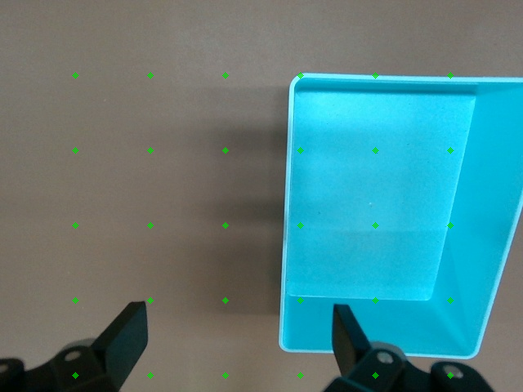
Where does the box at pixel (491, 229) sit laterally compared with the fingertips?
right: 10.6 inches
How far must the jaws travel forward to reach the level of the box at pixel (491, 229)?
7.3 inches
